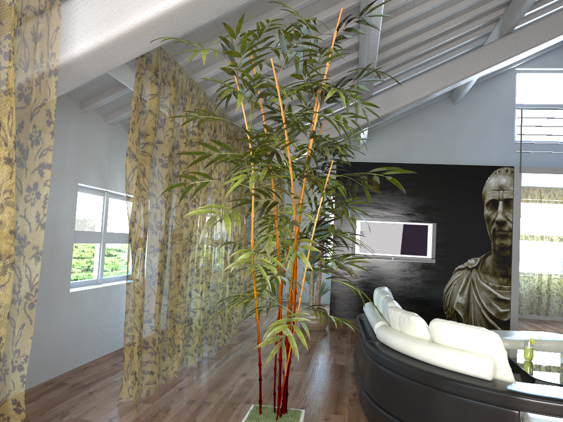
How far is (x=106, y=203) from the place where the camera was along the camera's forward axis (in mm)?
4904

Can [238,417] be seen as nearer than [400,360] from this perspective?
No

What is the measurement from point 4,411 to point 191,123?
186 inches

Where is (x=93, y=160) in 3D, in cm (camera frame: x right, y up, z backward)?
(-169, 46, -440)

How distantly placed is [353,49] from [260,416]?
167 inches

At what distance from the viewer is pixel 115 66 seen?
274 centimetres

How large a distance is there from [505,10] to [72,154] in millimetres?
5491

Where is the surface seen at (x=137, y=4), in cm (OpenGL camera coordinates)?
(-73, 104, -246)

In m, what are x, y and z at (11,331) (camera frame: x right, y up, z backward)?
(-3.57, -1.59, -6.44)

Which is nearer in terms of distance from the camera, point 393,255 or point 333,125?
point 333,125

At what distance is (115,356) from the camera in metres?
4.72

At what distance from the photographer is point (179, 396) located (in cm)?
364

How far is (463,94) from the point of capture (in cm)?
906

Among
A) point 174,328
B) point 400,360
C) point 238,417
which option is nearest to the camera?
point 400,360

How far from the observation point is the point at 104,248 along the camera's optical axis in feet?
16.1

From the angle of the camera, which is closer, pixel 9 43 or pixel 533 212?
pixel 9 43

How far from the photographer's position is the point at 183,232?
995 cm

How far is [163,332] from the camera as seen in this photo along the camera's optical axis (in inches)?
276

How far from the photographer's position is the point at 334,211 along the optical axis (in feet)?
9.04

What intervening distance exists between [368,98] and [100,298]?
4.25 m

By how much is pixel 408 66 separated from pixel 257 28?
186 inches

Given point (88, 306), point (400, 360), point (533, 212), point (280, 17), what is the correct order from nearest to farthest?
point (400, 360)
point (280, 17)
point (88, 306)
point (533, 212)

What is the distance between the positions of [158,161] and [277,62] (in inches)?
133
